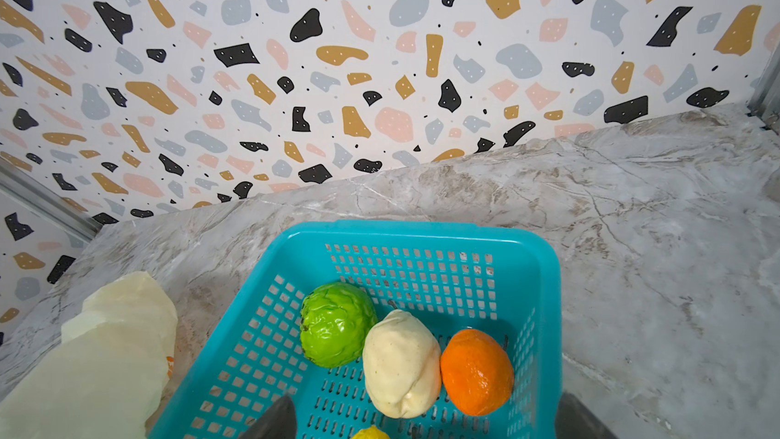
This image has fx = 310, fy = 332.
Operator: If this image were spun half a turn, would the gripper appear left of the green fruit near (x=339, y=318)?
Robot: Yes.
Operator: Which of right or left would make the claim 'the green fruit near (x=339, y=318) isn't on the gripper's ___' the truth, judging by the camera view?
Robot: Right.
